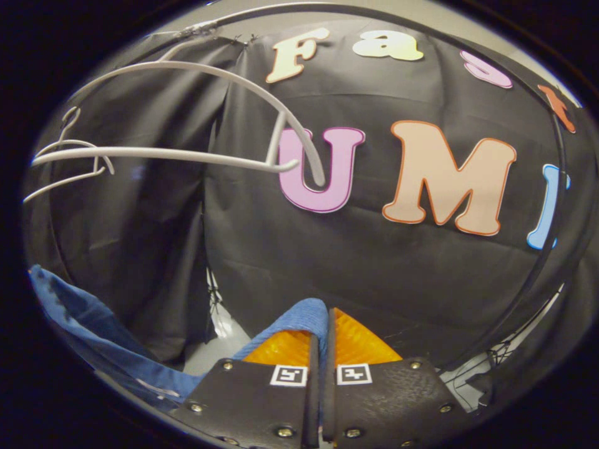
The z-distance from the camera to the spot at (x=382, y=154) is 440 millimetres.
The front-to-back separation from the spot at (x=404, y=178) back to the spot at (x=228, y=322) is 521 millimetres.
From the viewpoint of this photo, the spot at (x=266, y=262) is 693 millimetres away.
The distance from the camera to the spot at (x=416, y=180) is 410 millimetres.
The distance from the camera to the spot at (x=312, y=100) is 504 millimetres.
